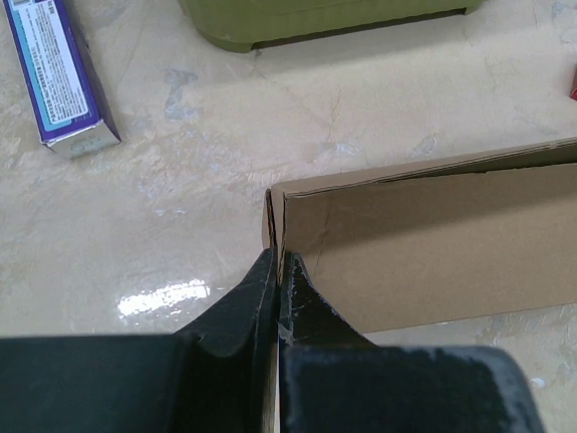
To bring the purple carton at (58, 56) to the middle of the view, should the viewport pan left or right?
Left.
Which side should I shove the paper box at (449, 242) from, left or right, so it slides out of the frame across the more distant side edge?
Right.
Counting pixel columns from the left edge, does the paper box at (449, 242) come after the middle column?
Yes.
